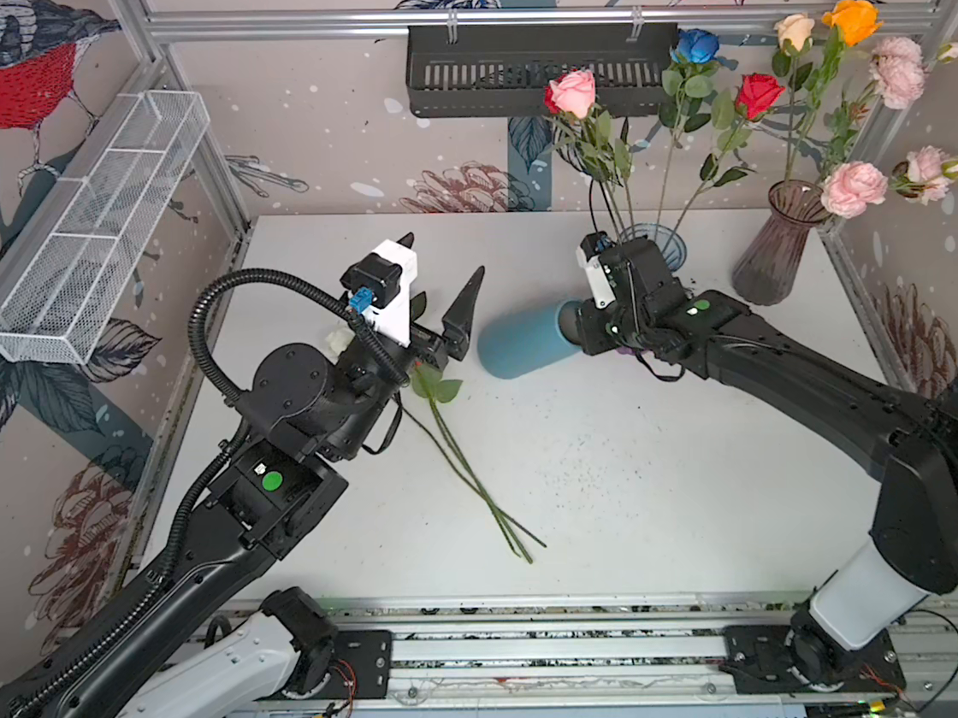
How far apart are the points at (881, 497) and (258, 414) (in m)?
0.468
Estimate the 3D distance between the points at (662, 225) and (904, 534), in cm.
53.3
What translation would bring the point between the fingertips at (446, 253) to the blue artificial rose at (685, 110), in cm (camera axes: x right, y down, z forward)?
31.0, -20.8, 26.9
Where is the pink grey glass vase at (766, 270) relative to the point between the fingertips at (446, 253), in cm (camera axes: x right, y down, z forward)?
50.8, 1.6, 46.9
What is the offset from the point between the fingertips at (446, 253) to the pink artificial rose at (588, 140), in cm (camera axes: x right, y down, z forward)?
17.0, -16.1, 24.3
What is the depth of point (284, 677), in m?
0.625
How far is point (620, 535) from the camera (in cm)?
85.2
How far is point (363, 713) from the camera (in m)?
0.715
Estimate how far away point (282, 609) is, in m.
0.657
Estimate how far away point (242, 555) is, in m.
0.458
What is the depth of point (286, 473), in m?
0.495
